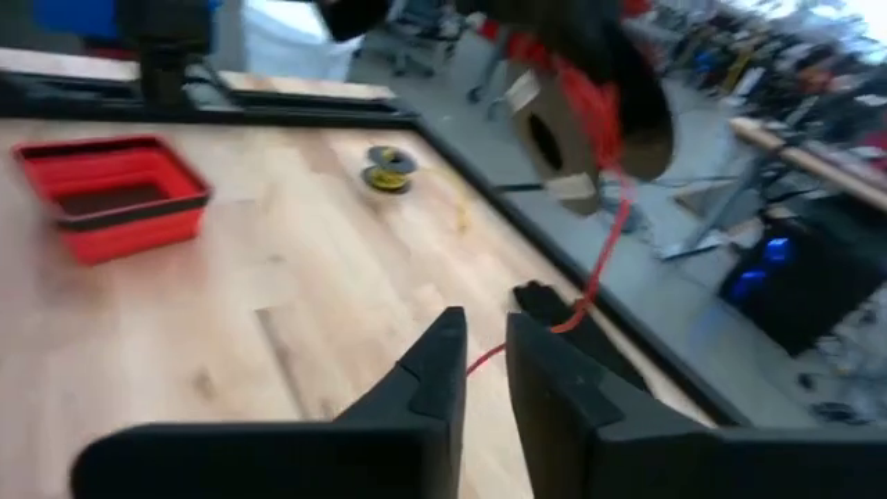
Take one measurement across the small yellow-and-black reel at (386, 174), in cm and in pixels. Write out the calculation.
Physical size ≈ 6.0 cm
Edges: (381, 190), (396, 149)
Size in pixels = √((396 − 381)² + (190 − 149)²) = 44 px
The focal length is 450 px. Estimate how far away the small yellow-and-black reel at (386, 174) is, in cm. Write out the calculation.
Distance from the camera = focal length × physical size / size in pixels = 450 × 6.0 / 44 = 61.4 cm
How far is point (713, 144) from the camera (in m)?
4.541
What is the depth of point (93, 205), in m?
0.398
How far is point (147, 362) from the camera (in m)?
0.311
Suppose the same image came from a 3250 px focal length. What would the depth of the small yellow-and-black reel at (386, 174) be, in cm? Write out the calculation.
Distance from the camera = focal length × physical size / size in pixels = 3250 × 6.0 / 44 = 443.2 cm
